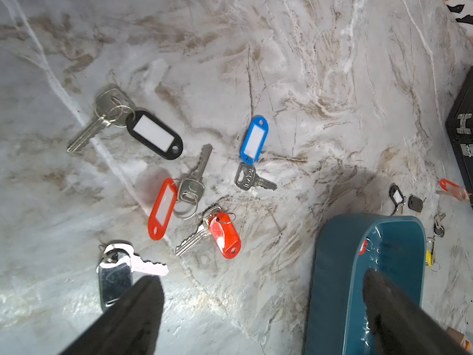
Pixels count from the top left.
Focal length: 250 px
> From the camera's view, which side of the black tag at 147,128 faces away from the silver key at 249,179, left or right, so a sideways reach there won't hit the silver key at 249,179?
Left
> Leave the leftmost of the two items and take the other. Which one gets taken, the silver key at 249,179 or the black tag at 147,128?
The silver key
